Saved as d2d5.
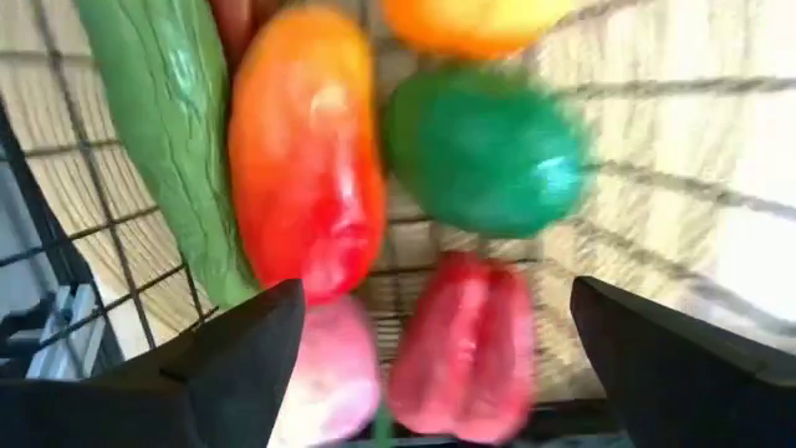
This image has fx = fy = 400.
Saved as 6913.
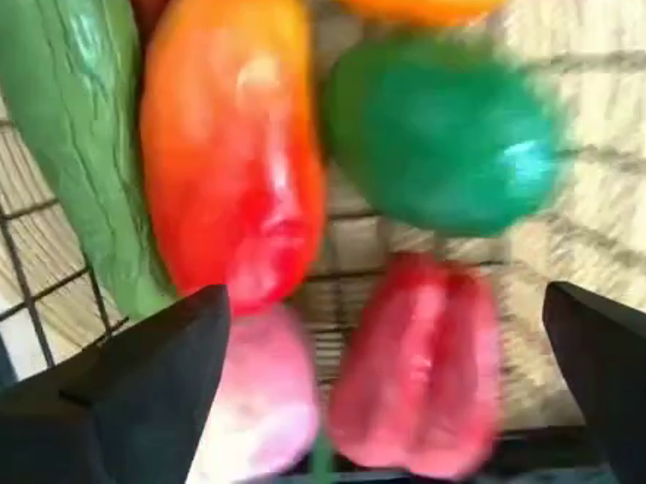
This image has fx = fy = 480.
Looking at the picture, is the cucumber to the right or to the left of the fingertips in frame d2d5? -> left
